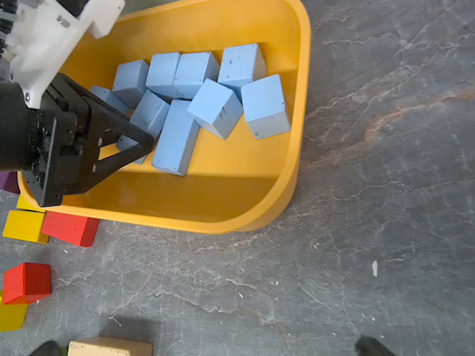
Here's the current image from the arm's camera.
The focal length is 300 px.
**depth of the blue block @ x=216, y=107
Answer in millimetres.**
235 millimetres

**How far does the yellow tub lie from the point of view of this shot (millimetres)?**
241 millimetres

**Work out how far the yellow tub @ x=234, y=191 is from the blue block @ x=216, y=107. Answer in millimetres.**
63 millimetres

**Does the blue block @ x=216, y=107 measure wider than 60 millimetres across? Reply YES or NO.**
NO

